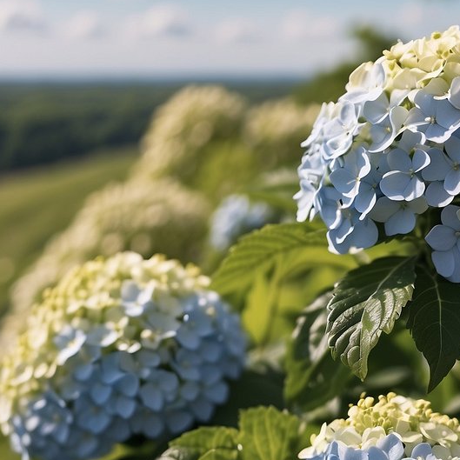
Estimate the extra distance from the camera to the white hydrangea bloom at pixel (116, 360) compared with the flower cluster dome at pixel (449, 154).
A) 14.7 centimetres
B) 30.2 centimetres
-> A) 14.7 centimetres
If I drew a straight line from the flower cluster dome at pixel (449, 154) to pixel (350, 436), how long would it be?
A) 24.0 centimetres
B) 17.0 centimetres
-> B) 17.0 centimetres
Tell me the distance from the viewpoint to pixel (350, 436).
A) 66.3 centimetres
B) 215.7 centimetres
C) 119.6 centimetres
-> A) 66.3 centimetres
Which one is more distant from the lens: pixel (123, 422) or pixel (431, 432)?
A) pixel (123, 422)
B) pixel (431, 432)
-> A) pixel (123, 422)
